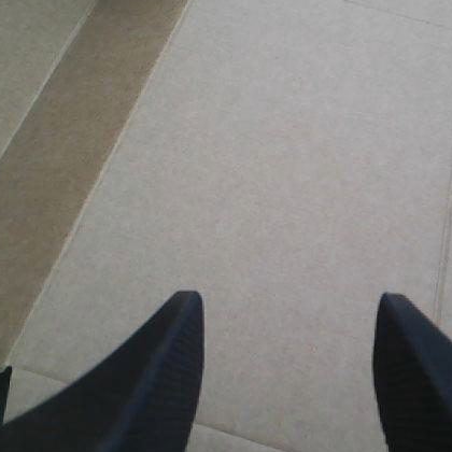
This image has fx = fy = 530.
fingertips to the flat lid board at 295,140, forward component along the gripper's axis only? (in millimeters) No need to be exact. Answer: It's 203 millimetres.
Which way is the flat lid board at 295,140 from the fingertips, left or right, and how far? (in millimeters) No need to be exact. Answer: Probably 5 millimetres right.
